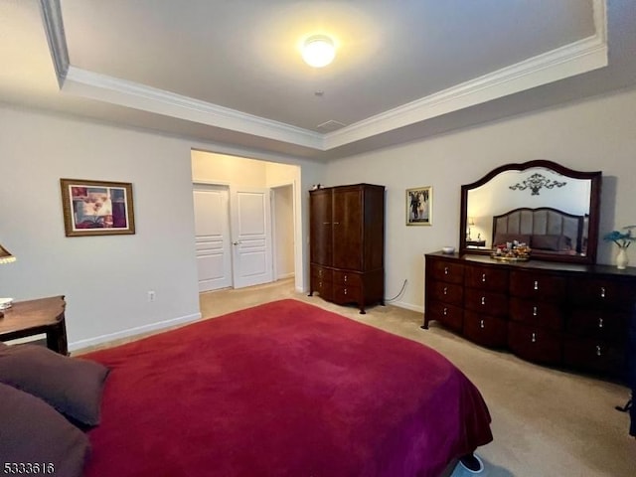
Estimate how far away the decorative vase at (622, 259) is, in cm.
239.5
